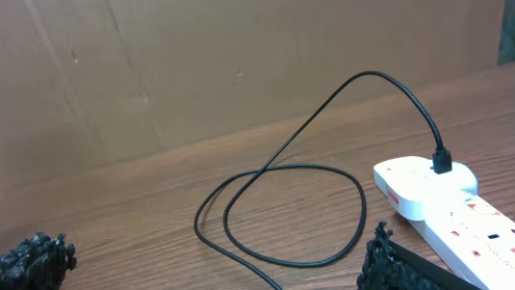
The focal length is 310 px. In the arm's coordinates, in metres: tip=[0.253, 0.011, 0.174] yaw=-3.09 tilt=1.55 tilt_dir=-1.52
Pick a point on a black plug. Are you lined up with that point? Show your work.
Black plug: at (443, 161)
Going straight down, the gripper lands: below the picture
Error right in the picture: about 0.197 m
Error up in the picture: about 0.202 m
Picture right, in the arm's axes = (cos(yaw), sin(yaw)) = (cos(-3.09), sin(-3.09)) = (-0.999, -0.052)
Picture up, in the arm's axes = (-sin(yaw), cos(yaw)) = (0.052, -0.999)
Move = error right * picture right + error up * picture up = 0.197 * (-0.999, -0.052) + 0.202 * (0.052, -0.999) = (-0.186, -0.212) m
Goal = tip + move = (0.253, 0.011) + (-0.186, -0.212) = (0.067, -0.201) m
Distance to move = sqrt((-0.186)^2 + (-0.212)^2) = 0.282 m
Lined up (within 0.02 m)? 0.282 >= 0.02, so no
